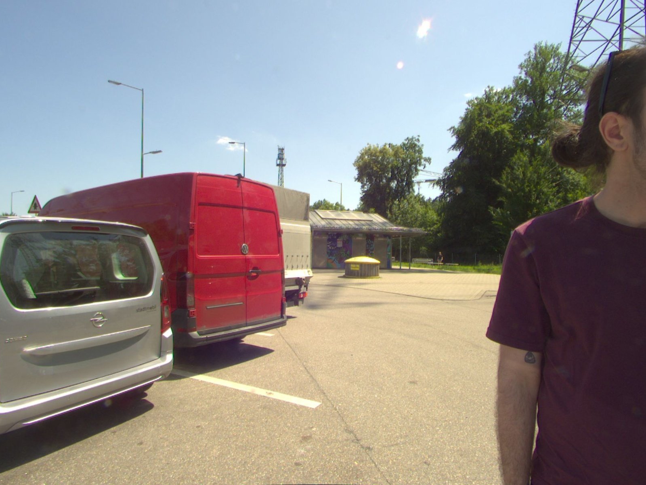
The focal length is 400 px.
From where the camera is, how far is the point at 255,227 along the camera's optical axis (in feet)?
18.8

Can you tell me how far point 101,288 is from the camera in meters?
3.22

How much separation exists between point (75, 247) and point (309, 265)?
259 inches

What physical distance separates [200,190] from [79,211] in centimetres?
293

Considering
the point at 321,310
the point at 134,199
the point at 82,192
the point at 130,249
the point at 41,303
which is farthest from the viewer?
the point at 321,310

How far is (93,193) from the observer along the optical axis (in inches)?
249

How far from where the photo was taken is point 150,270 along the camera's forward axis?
3850mm

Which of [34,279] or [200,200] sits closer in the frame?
[34,279]

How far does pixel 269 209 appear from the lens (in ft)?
19.8

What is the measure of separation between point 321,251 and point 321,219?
2.65 meters

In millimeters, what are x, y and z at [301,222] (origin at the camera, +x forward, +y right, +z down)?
(9361, -521, -442)

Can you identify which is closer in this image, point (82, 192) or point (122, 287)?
point (122, 287)

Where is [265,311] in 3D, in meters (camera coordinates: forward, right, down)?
(5.80, -0.85, 0.98)

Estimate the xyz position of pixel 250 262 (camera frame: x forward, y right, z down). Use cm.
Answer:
(556, -104, 27)

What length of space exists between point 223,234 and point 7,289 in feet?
8.78

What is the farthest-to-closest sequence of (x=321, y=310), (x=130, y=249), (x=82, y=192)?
(x=321, y=310)
(x=82, y=192)
(x=130, y=249)

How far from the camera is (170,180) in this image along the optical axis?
17.0 feet

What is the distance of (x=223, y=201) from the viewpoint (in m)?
5.25

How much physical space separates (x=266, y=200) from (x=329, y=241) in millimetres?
23535

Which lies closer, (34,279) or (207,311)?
(34,279)

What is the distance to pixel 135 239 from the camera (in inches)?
146

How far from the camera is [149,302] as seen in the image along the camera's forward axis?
3.73 meters

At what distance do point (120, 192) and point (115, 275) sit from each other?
6.71 ft
